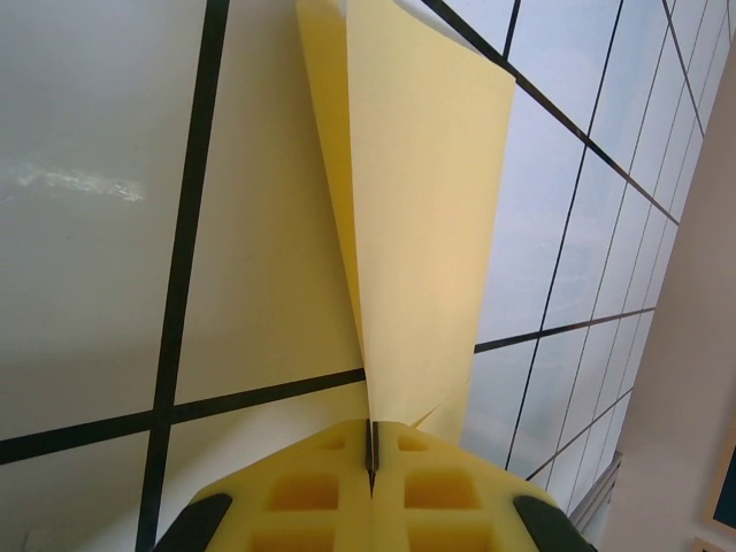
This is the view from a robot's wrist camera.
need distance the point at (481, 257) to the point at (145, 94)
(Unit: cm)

around 12.3 centimetres

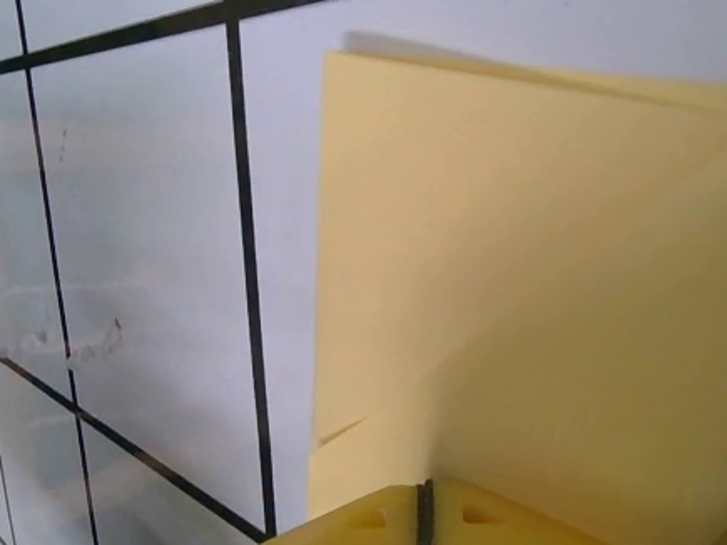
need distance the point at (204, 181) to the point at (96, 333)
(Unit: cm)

around 7.6 centimetres

